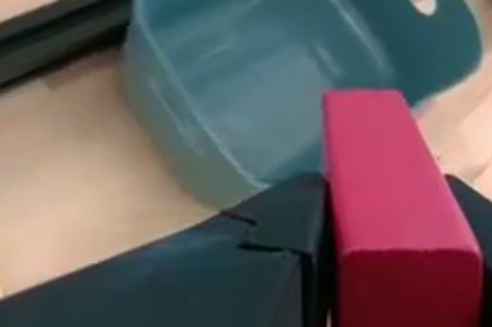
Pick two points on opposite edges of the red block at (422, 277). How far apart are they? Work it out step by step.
Real span ≈ 1.6 cm
Edges: (336, 281), (482, 275)
Span in the image = √((482 - 336)² + (281 - 275)²) = 146 px
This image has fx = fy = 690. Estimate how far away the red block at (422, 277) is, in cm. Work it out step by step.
Distance = focal length × real span / span in the image = 690 × 1.6 / 146 = 7.6 cm
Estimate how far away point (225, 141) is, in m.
0.299
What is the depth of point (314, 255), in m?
0.071
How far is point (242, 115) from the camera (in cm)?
30.9
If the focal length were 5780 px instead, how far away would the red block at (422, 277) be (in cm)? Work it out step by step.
Distance = focal length × real span / span in the image = 5780 × 1.6 / 146 = 63.3 cm
